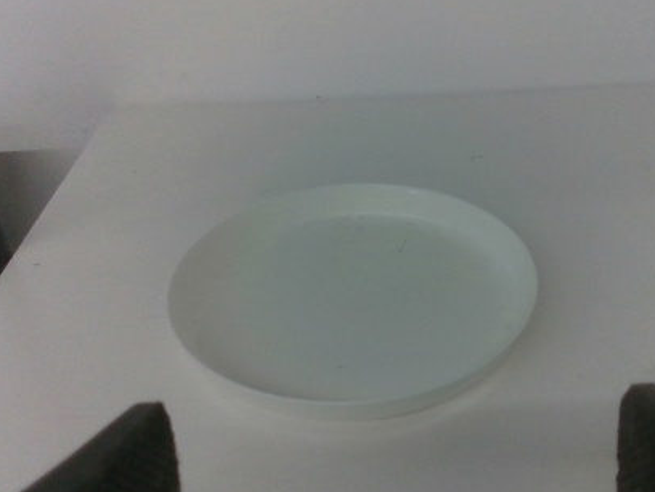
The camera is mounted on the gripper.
What distance is the white bowl at 353,296 from the camera at?
A: 1373 mm
B: 388 mm
C: 730 mm
B
How far is it from the white bowl at 353,296 over to the spot at 350,174?
A: 227 mm
B: 153 mm
B
i need the depth for the spot at 522,475
A: 283 mm
B: 545 mm
A
